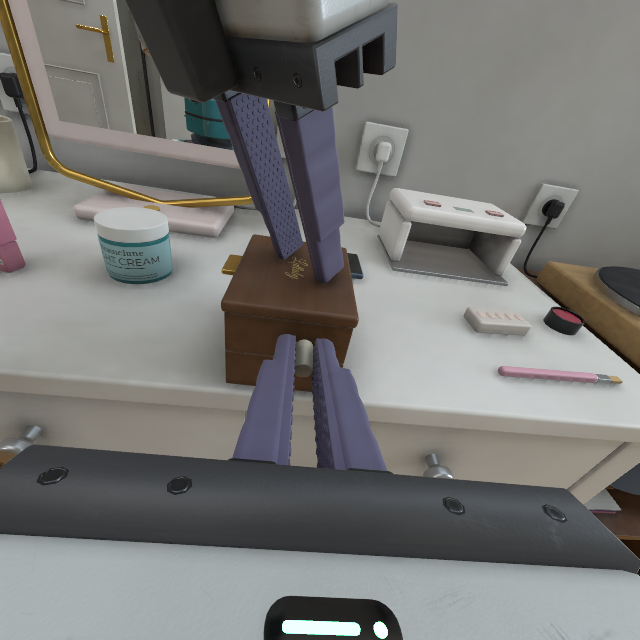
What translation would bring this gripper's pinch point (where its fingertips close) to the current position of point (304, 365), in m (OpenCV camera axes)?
(0.001, 0.005, -0.017)

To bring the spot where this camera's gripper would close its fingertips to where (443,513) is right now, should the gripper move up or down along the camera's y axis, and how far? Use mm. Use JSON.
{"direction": "down", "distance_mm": 19}

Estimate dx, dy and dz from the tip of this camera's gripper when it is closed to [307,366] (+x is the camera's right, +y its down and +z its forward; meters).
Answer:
(0.003, 0.006, -0.017)

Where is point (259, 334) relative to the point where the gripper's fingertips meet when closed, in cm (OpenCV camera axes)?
(-3.2, -1.2, 1.7)

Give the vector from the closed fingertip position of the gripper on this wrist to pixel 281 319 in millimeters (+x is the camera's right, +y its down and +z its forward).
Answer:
(-16, -22, 10)

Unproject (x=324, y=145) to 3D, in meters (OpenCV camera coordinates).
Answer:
(0.002, -0.092, 0.167)

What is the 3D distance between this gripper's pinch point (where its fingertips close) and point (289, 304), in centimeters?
3.5

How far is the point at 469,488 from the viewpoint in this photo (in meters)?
0.07

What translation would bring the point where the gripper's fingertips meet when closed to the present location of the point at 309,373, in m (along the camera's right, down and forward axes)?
(0.004, 0.011, -0.013)

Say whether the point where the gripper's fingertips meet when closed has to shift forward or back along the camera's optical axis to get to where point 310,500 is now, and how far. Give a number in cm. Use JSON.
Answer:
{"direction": "back", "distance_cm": 14.2}

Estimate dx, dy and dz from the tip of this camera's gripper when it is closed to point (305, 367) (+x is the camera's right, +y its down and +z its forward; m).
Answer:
(0.002, 0.007, -0.016)

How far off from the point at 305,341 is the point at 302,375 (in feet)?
0.08

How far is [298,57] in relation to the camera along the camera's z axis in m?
0.11

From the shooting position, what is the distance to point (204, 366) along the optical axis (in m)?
0.26

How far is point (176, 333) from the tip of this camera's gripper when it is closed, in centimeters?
14.9

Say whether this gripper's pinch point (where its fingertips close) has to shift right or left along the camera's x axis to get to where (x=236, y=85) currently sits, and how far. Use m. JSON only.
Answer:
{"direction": "left", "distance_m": 0.026}

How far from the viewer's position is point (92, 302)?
12.16 inches

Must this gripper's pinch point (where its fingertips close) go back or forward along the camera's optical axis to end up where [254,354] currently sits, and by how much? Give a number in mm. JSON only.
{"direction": "forward", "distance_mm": 29}
